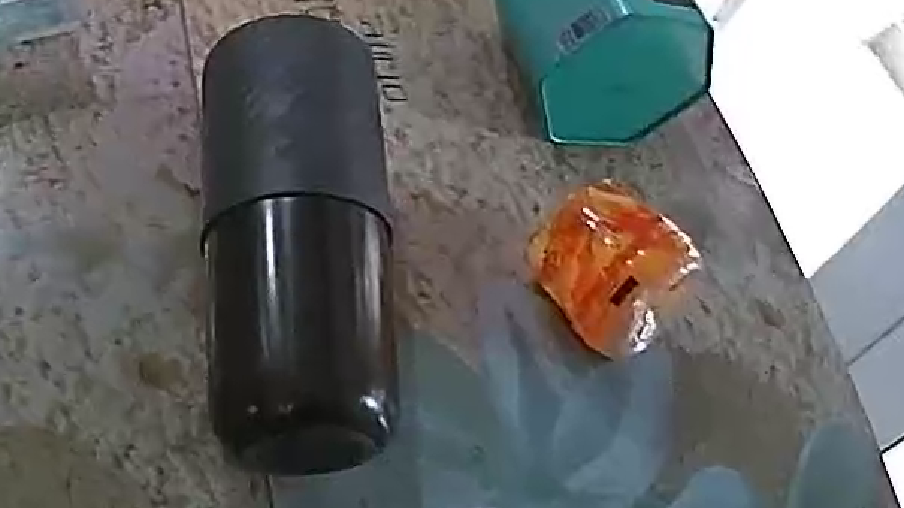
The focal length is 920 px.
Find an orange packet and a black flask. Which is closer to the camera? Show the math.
Orange packet: pixel (611, 263), depth: about 36.8 cm
Black flask: pixel (292, 238), depth: about 32.2 cm
Compare the depths: 32.2 < 36.8
Answer: black flask
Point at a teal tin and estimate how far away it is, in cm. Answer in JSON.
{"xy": [595, 44], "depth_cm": 40.8}
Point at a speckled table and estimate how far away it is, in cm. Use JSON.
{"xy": [73, 327], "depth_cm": 36.5}
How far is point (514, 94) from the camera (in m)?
0.490
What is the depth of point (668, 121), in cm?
47.5
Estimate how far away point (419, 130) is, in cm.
45.9
